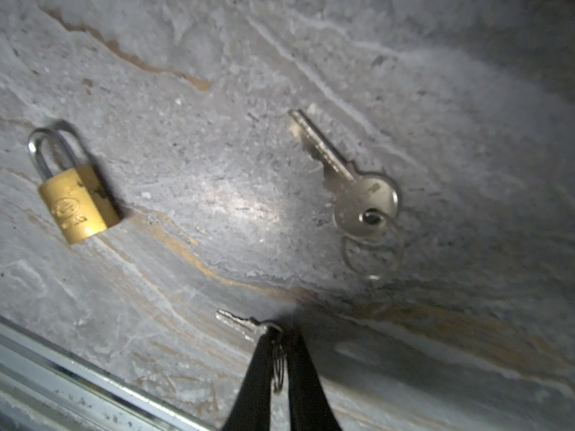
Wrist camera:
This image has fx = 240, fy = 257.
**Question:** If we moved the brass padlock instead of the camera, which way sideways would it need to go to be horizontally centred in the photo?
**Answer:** Right.

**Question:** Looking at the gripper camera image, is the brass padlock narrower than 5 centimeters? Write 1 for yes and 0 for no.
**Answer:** 1

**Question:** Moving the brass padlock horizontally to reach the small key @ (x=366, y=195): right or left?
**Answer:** Right.

